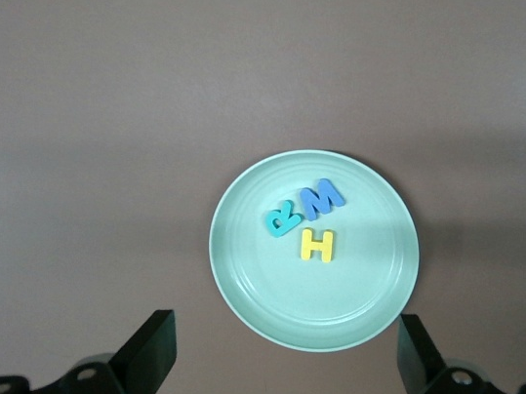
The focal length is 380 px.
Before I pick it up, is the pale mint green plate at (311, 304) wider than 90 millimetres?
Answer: yes
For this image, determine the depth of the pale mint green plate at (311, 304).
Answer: Depth: 0.387 metres.
